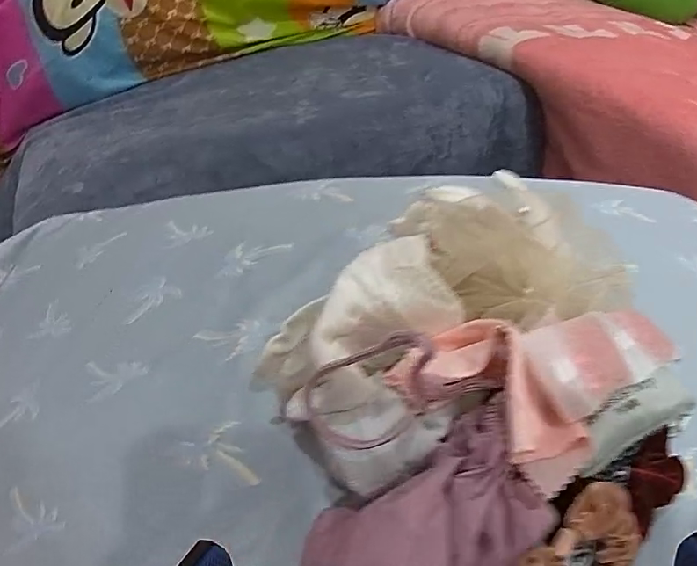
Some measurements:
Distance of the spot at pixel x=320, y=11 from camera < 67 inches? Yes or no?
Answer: Yes
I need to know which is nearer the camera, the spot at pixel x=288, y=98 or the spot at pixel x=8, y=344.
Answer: Going with the spot at pixel x=8, y=344.
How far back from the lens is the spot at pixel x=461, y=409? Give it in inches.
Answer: Looks like 8.0 inches.
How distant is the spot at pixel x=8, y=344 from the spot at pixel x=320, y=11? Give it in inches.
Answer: Around 31.3 inches.
